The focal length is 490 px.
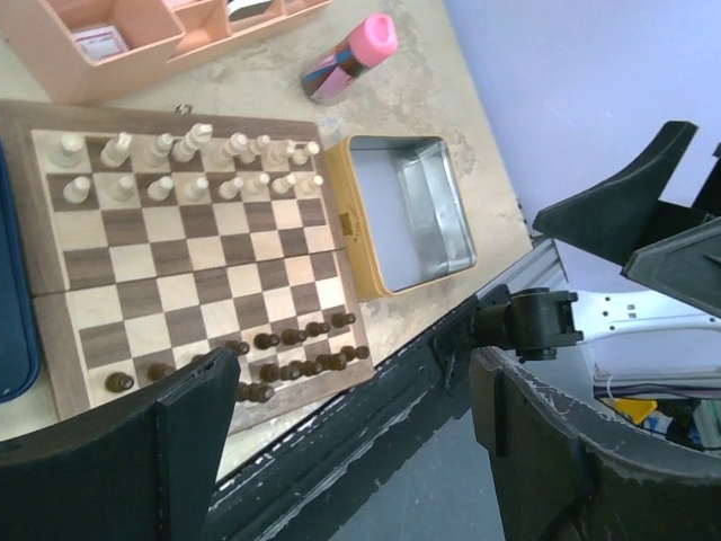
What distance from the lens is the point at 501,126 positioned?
0.85m

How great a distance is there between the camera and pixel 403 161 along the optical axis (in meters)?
0.66

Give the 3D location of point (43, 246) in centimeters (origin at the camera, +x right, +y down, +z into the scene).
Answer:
(-22.5, -1.7, 35.5)

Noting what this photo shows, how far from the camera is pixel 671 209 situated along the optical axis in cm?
29.6

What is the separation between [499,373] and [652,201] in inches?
9.87

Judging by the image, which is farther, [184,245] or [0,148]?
[184,245]

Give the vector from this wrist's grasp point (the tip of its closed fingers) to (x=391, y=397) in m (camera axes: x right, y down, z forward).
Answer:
(0.037, 0.122, 0.418)

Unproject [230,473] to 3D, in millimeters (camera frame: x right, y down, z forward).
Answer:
(-116, 182, 437)

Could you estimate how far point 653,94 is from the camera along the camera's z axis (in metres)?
0.67

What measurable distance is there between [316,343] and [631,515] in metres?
0.44

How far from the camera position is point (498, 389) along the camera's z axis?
121mm

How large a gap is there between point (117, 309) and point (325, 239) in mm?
213

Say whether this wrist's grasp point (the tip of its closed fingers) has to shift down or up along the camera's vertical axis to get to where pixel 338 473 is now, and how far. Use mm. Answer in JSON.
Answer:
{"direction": "down", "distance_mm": 182}

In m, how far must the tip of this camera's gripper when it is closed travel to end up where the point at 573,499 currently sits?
0.08

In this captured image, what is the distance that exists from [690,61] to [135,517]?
2.611 feet

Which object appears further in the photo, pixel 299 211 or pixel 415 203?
pixel 415 203

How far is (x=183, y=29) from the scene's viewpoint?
1.259 feet

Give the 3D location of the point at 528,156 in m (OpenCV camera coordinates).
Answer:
(0.297, -0.201, 0.837)

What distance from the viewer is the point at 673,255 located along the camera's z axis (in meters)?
0.21

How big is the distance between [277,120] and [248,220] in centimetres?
11.8

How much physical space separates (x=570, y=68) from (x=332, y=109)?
405 millimetres

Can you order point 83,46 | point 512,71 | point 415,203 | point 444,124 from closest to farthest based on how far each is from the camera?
point 83,46, point 415,203, point 444,124, point 512,71

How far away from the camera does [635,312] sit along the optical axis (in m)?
0.54

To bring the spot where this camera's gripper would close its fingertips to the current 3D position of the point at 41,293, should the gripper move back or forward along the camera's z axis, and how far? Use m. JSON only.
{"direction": "forward", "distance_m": 0.200}

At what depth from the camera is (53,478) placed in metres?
0.07

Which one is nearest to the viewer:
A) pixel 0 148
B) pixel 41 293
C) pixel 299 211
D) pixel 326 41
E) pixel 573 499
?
pixel 573 499

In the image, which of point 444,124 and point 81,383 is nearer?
point 81,383
